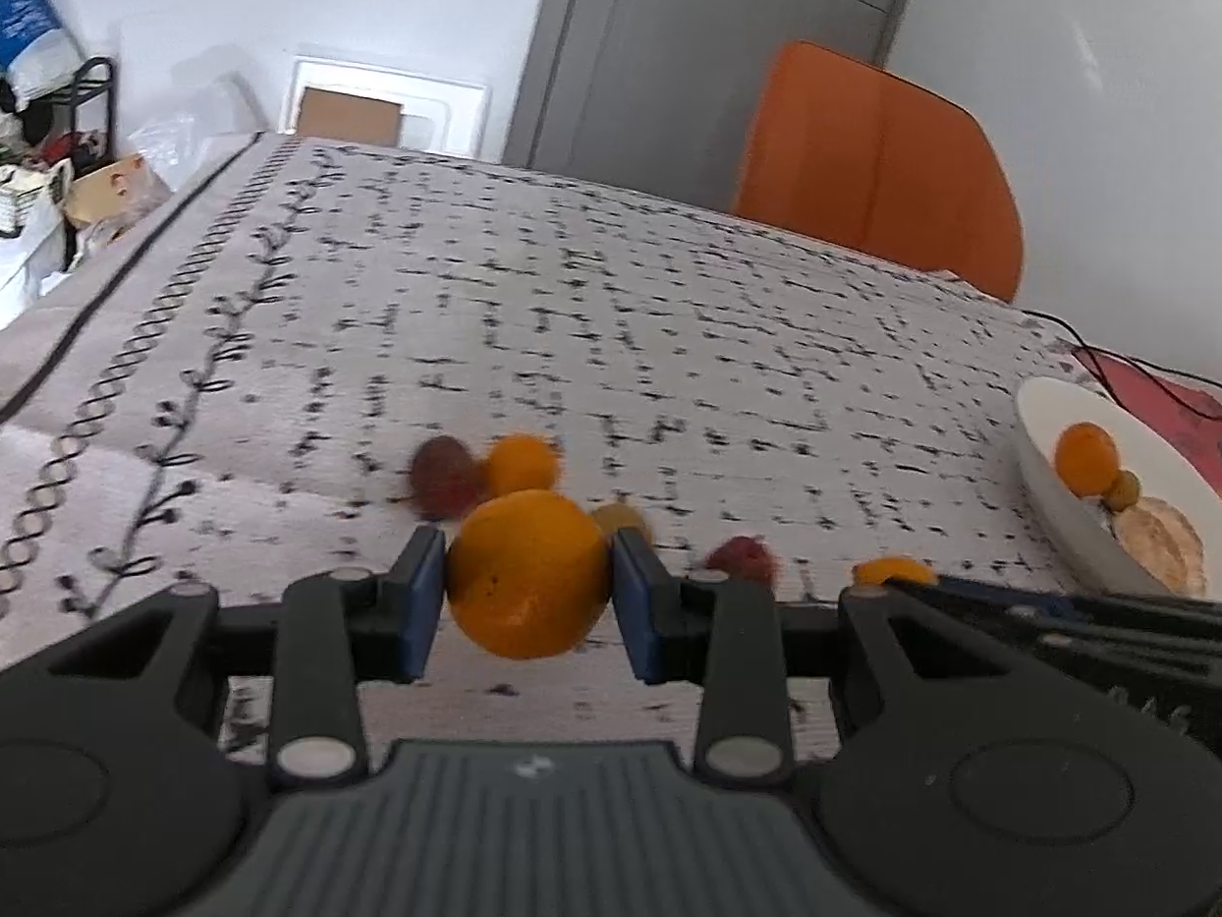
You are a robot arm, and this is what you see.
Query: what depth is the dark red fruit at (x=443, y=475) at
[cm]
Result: 22.0
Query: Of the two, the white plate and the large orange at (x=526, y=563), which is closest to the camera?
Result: large orange
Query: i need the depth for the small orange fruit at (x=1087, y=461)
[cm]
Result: 31.6
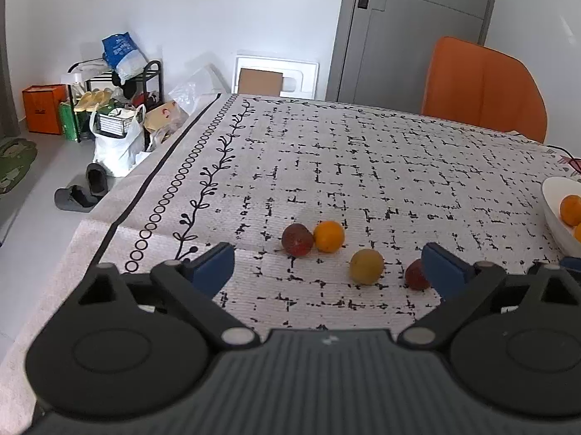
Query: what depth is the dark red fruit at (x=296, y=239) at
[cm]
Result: 22.5
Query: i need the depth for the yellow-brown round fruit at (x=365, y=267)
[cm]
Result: 21.1
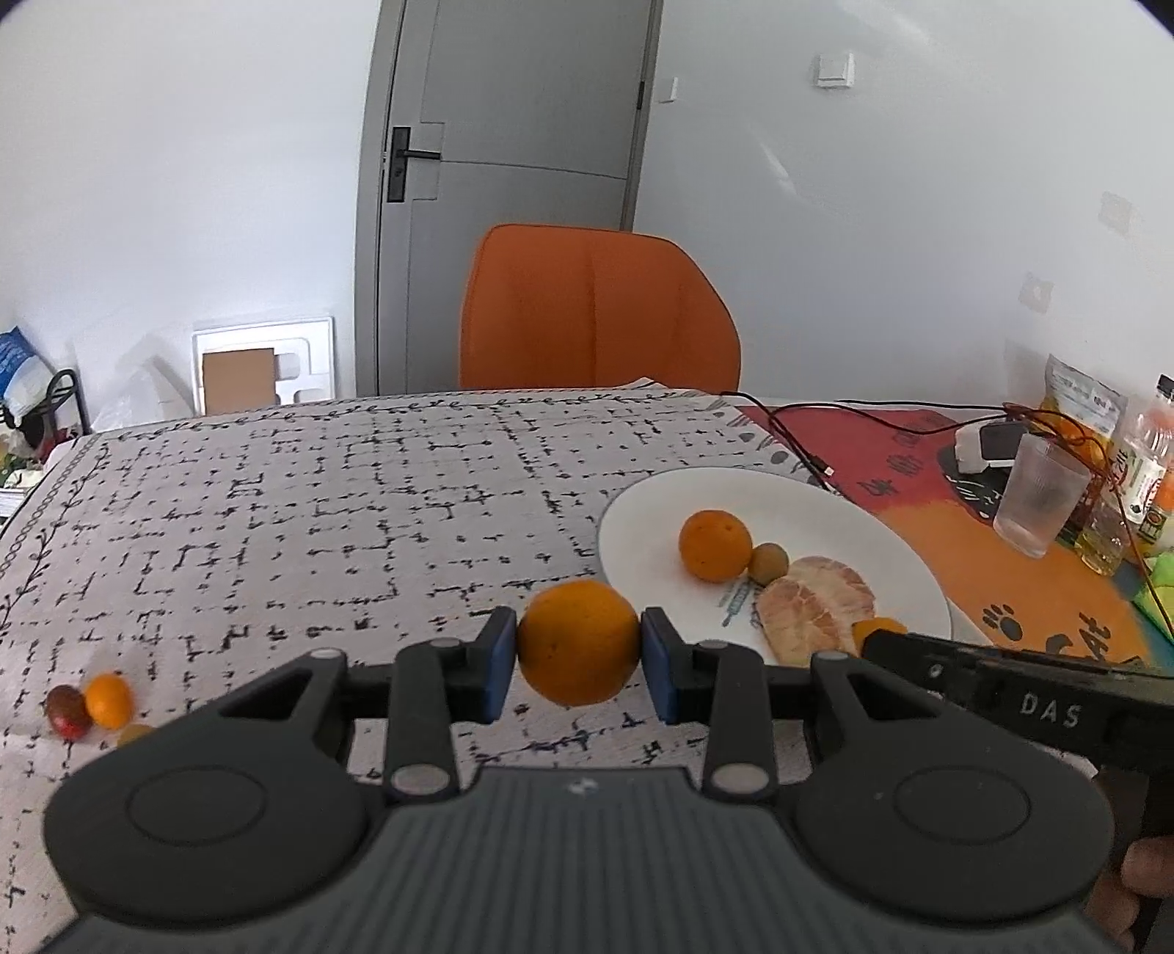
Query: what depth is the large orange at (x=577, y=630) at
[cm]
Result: 13.4
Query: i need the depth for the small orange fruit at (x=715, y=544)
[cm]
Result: 29.6
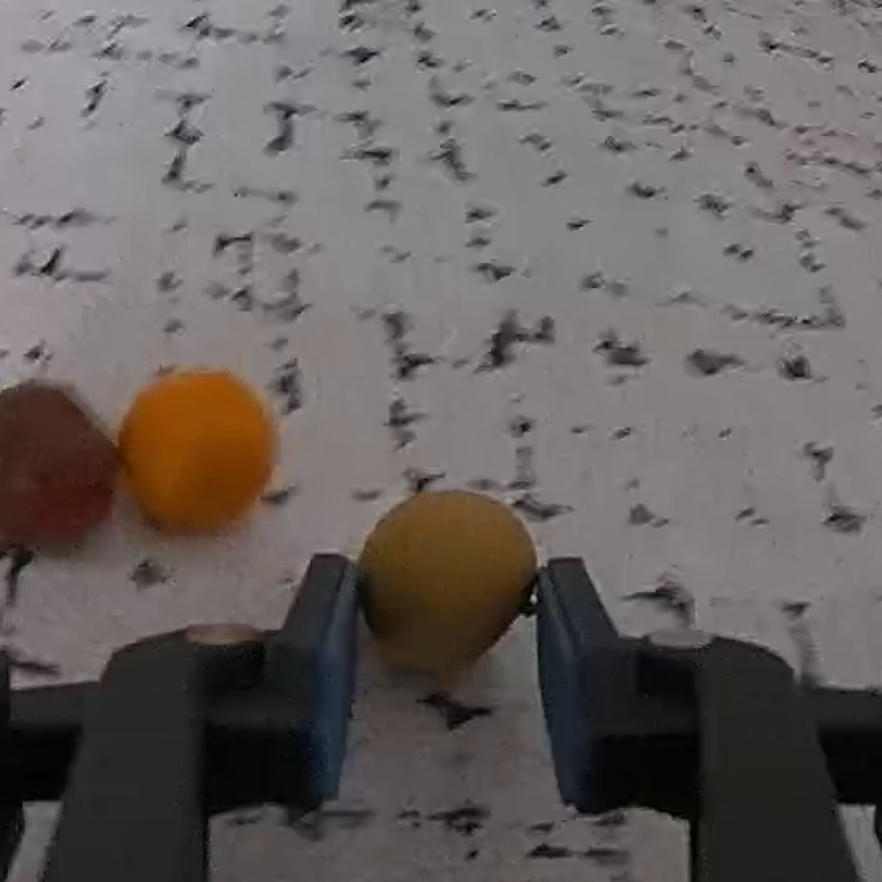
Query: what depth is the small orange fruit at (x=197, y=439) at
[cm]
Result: 17.6
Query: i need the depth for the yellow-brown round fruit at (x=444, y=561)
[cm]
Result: 14.7
